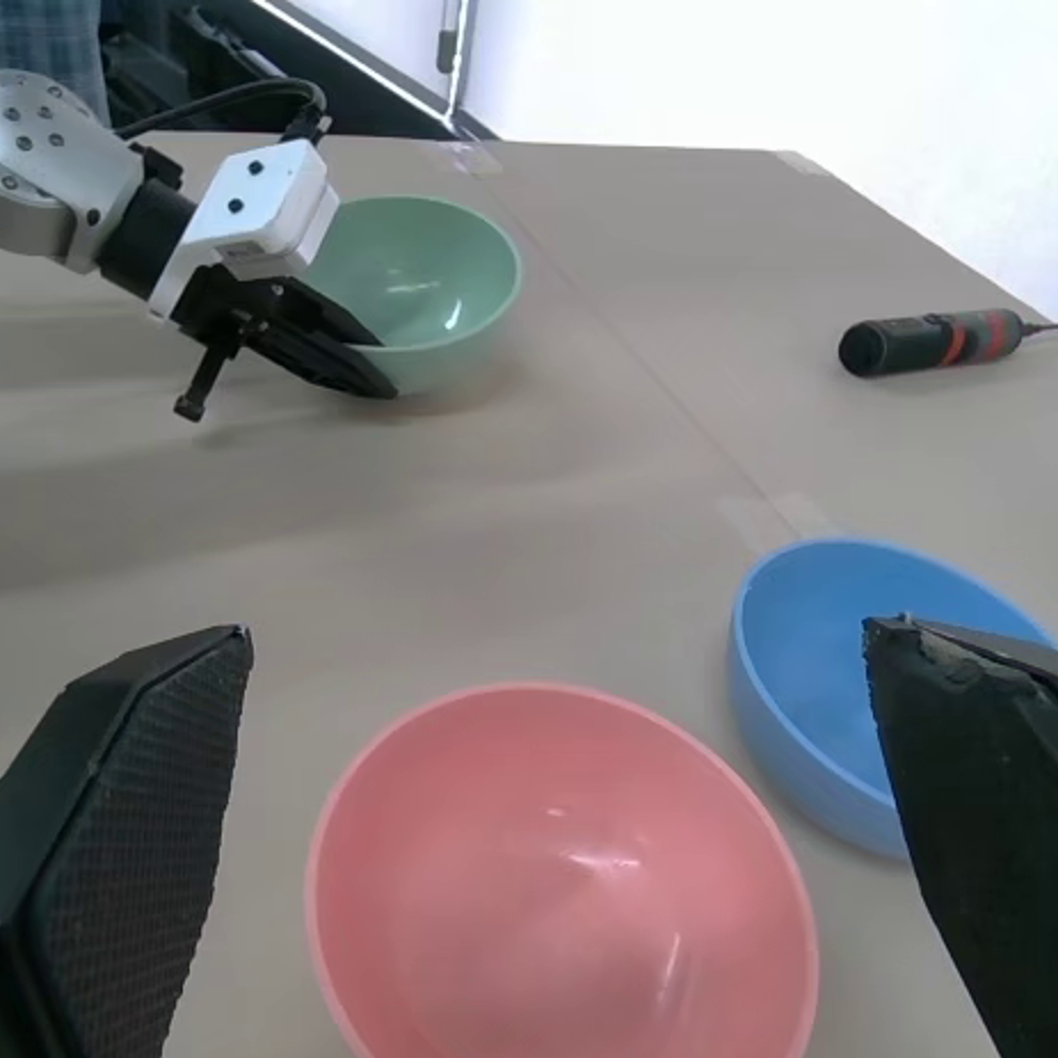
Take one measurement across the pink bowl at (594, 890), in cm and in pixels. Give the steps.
Actual size ≈ 13.3 cm
Edge pixels: (309, 890), (805, 890)
Size in the image = 805 − 309 = 496 px
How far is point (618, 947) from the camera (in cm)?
27.7
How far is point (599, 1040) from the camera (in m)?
0.255
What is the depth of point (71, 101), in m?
0.366
